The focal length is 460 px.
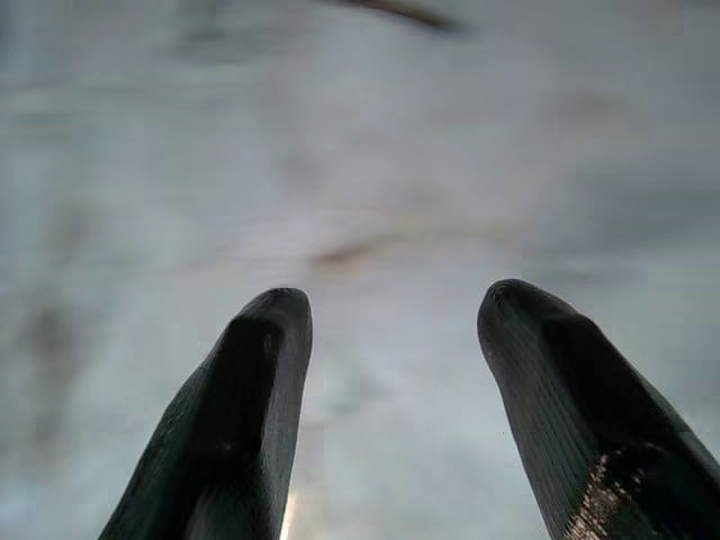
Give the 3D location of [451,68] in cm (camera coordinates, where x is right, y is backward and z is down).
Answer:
(16.2, -84.1, -38.0)

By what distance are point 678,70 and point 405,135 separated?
0.521 meters

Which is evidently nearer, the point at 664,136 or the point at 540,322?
the point at 540,322

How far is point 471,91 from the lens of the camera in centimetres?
84.1

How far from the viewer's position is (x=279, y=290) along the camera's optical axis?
0.099m

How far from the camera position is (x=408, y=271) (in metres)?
0.843

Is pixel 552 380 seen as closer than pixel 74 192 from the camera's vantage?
Yes

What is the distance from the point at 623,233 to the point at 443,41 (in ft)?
1.616

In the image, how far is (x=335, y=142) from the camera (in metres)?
0.852

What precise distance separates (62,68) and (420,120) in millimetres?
758

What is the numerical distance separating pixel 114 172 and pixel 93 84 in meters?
0.188

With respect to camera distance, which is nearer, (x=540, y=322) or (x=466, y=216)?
(x=540, y=322)

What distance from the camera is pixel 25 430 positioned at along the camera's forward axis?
103.0 cm

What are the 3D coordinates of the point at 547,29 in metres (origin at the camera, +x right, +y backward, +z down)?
(0.341, -0.841, -0.453)

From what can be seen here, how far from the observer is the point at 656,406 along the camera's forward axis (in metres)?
0.061

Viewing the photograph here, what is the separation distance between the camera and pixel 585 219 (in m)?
0.851

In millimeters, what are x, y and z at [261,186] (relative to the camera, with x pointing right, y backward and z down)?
(-196, -868, -165)

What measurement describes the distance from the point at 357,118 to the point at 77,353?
0.775m

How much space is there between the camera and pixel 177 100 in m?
0.894

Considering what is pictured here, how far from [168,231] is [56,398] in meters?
0.472

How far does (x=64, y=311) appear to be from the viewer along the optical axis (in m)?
0.985
